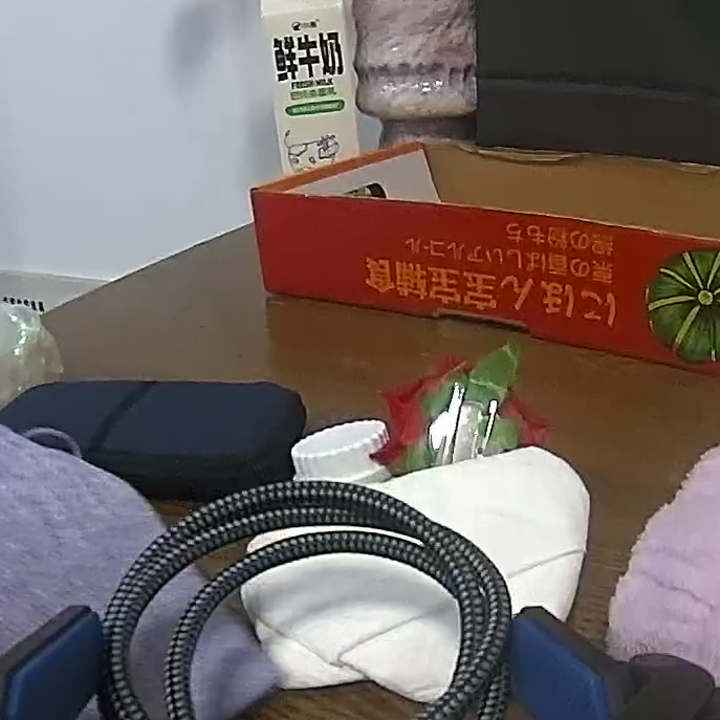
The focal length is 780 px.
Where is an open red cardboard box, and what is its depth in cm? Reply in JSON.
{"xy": [515, 287], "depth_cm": 40.6}
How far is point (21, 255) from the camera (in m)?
1.260
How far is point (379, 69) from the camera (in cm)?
62.3
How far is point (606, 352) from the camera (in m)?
0.391
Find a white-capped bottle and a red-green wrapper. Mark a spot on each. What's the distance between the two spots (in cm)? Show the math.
White-capped bottle: at (335, 449), depth ≈ 28.5 cm
Red-green wrapper: at (452, 402), depth ≈ 27.4 cm
Gap in the image plane ≈ 4.4 cm
Depth gap = 28.5 − 27.4 = 1.1 cm
Straight-line distance = √(gap in the image plane² + depth gap²) = √(4.4² + 1.1²) = 4.5 cm
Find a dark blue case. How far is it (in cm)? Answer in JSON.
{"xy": [168, 422], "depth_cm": 30.9}
